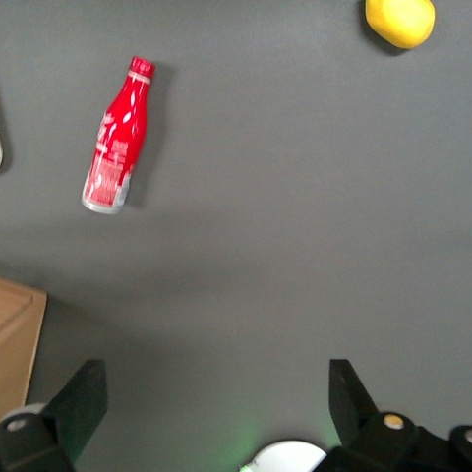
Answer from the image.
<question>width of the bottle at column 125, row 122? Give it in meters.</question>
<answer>0.051 m</answer>
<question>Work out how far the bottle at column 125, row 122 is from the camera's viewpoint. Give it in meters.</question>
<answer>0.440 m</answer>
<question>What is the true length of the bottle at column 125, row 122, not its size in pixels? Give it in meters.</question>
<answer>0.188 m</answer>
